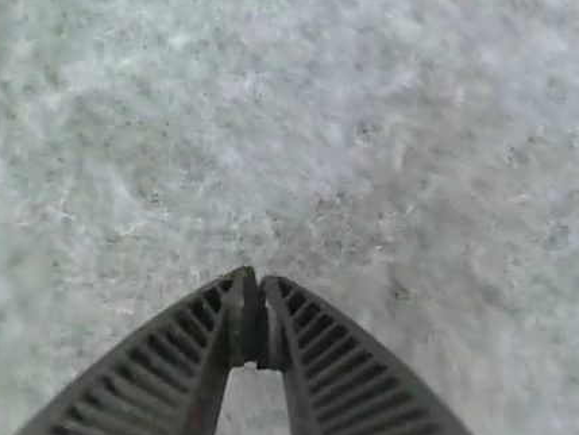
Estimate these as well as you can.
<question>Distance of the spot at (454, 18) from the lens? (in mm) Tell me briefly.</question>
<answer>The range from the camera to the spot at (454, 18) is 217 millimetres.</answer>
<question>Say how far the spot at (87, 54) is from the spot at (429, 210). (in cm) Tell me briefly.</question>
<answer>As the crow flies, the spot at (87, 54) to the spot at (429, 210) is 11.7 centimetres.</answer>
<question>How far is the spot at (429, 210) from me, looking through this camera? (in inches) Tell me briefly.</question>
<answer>Seen from the camera, the spot at (429, 210) lies at a depth of 7.9 inches.</answer>
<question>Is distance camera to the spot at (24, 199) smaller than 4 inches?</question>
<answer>nope</answer>
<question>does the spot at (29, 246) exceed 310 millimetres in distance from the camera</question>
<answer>nope</answer>
